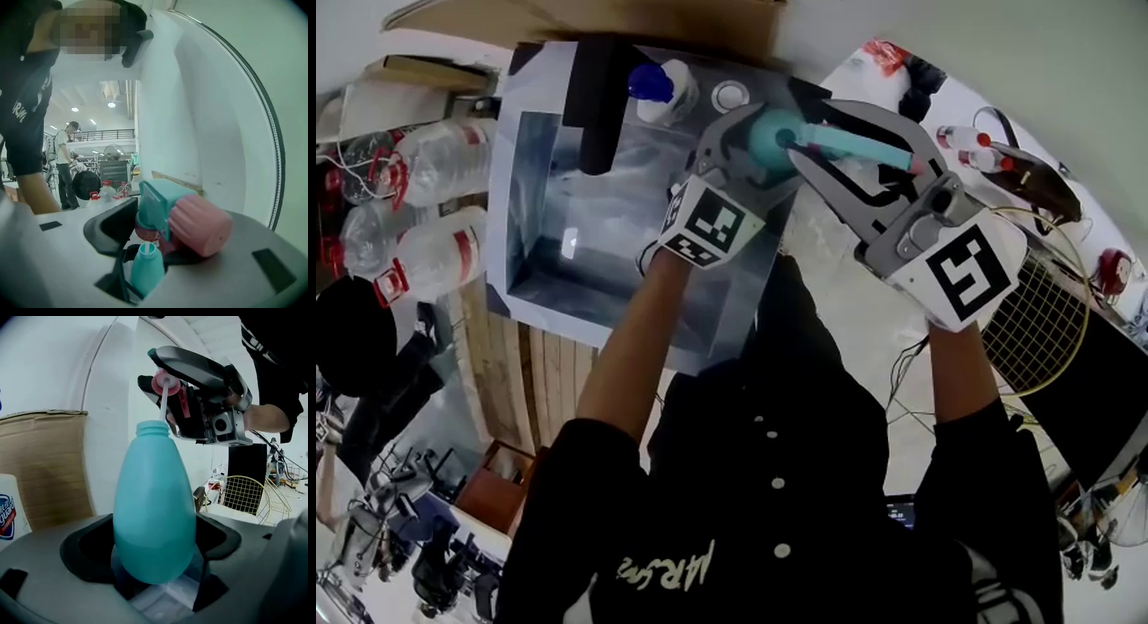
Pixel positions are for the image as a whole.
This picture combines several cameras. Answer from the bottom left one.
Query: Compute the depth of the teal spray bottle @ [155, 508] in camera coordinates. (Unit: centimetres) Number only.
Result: 5.1
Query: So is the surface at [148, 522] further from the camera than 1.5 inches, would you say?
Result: Yes
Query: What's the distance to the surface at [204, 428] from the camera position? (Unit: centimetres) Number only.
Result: 12.4
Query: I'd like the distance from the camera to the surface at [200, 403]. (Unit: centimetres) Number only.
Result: 10.8
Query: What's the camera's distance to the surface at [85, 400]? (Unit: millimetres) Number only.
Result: 122
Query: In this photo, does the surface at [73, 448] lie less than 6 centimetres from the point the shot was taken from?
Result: No
